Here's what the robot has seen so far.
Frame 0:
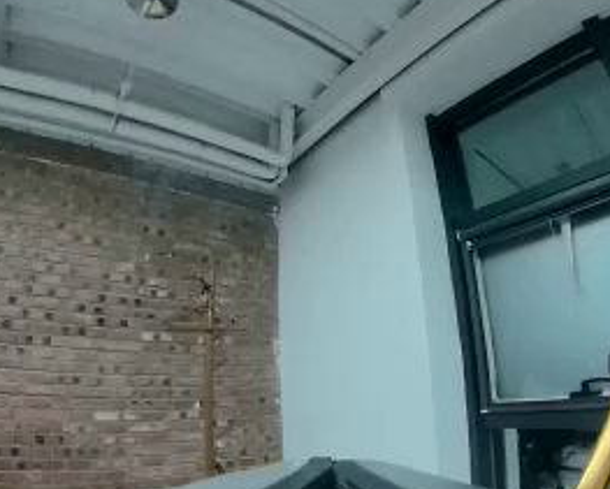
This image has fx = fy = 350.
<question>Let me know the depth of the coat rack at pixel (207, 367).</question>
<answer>about 1.28 metres</answer>
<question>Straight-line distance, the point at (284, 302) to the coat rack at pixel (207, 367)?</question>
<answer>about 0.90 metres</answer>
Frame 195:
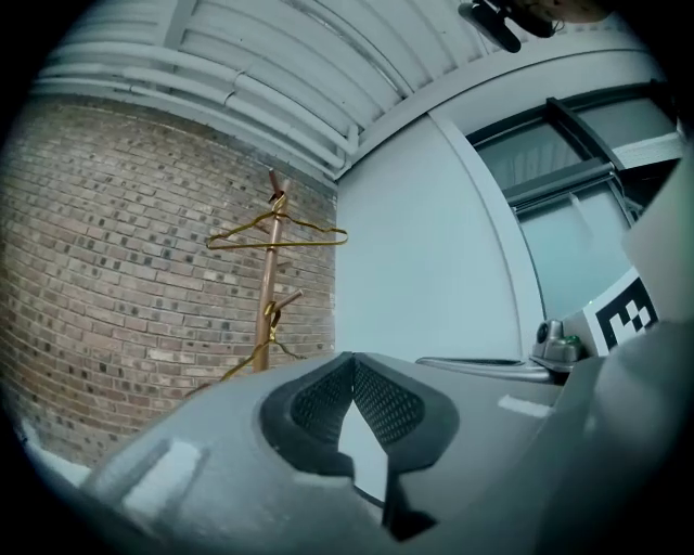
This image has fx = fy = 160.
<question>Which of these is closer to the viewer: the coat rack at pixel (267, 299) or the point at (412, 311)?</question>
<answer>the coat rack at pixel (267, 299)</answer>
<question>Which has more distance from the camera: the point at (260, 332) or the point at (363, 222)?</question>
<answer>the point at (363, 222)</answer>
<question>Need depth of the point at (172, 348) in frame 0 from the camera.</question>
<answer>about 1.72 metres</answer>
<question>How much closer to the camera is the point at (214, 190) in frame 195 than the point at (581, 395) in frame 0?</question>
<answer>0.25 metres</answer>
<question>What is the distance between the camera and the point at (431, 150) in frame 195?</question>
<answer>about 0.81 metres</answer>
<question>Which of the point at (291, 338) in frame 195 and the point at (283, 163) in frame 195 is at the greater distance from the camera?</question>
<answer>the point at (283, 163) in frame 195</answer>
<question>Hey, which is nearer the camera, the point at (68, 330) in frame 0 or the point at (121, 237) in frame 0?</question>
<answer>the point at (68, 330) in frame 0</answer>
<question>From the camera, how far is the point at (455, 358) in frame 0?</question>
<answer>about 1.29 metres</answer>
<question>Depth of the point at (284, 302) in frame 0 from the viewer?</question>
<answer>about 2.14 metres</answer>
